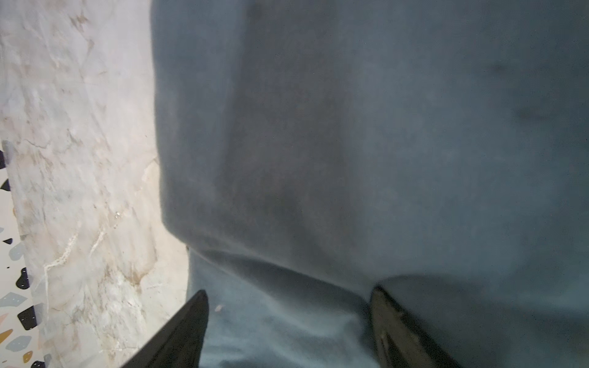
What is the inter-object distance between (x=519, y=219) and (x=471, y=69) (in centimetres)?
4.8

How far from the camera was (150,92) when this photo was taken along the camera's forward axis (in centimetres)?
14.9

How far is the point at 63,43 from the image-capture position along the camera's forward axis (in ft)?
0.63

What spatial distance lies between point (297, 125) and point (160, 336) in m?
0.09

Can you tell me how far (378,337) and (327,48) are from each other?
0.11 meters

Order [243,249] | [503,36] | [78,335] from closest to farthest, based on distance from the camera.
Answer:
1. [503,36]
2. [243,249]
3. [78,335]

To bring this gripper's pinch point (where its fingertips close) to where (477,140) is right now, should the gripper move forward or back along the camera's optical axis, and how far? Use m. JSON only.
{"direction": "back", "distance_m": 0.028}

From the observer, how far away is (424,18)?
0.216 feet

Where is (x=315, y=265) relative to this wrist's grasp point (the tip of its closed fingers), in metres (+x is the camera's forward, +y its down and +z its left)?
(0.004, -0.013, -0.013)

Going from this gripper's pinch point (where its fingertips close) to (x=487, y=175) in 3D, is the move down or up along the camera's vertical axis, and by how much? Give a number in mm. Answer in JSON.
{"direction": "up", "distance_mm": 52}

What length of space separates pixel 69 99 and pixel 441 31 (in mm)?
304

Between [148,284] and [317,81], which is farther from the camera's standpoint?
[148,284]

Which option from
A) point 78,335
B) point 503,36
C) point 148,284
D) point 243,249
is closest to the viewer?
point 503,36

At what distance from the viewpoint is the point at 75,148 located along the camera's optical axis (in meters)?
0.22

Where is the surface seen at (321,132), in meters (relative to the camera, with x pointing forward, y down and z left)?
(0.087, -0.019, -0.013)

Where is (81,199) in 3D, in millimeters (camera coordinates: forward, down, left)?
(234, 18, 237)

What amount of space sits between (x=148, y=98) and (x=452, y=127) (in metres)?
0.18

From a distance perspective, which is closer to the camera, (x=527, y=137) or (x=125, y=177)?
(x=527, y=137)

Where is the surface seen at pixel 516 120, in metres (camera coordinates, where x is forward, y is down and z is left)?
(0.062, -0.017, -0.068)

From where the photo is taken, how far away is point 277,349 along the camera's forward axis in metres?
0.12

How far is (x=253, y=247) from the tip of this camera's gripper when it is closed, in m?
0.03

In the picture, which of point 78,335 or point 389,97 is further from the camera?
point 78,335

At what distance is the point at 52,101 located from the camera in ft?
0.74

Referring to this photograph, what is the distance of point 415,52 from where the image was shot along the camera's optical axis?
6.8 centimetres

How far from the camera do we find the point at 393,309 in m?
0.08

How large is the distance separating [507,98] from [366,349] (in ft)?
0.35

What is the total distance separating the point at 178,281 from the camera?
17.5 centimetres
